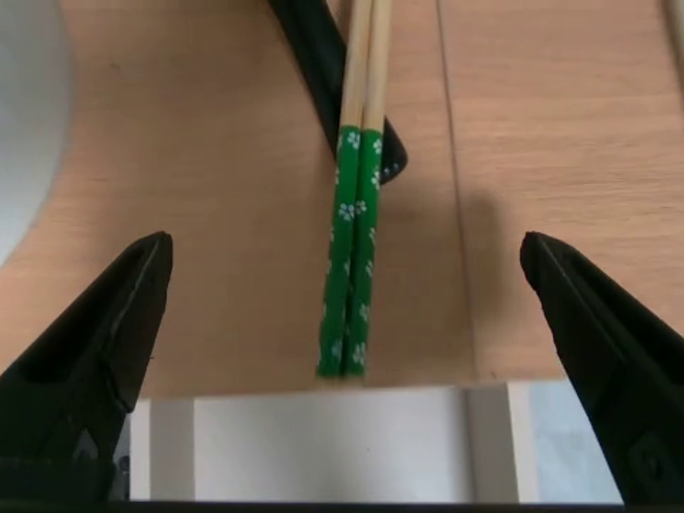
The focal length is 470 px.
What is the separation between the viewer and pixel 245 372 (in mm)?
155

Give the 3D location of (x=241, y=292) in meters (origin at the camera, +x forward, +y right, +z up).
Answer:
(0.156, -0.034, -0.012)

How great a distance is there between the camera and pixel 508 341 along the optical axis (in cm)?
16.0

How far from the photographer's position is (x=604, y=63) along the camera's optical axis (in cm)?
16.8

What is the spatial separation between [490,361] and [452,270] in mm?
33

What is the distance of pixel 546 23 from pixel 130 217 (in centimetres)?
16.5

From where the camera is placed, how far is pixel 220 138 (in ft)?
0.53

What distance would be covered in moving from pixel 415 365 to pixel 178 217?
0.10 metres

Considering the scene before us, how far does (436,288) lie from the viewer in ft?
0.52

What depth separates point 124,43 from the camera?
0.541ft

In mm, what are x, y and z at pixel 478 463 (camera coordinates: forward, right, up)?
(521, 150, -231)

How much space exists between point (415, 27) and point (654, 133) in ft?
0.30

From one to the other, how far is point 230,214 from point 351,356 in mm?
63

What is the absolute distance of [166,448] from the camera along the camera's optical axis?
1.478 ft

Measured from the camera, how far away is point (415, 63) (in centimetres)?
16.7

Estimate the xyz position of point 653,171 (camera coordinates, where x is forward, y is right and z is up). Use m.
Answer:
(0.164, 0.107, 0.029)

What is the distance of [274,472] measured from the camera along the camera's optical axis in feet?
1.75

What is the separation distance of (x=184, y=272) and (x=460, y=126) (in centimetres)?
10.9
